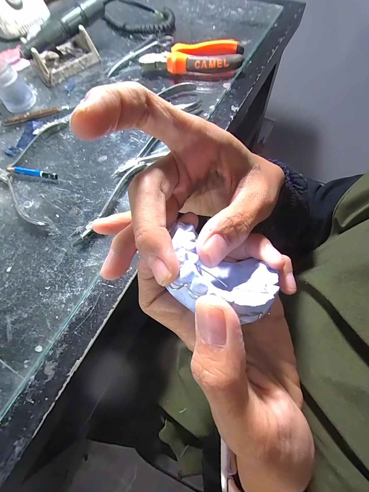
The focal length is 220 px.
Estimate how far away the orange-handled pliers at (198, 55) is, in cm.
33.6
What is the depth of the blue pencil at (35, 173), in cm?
27.8
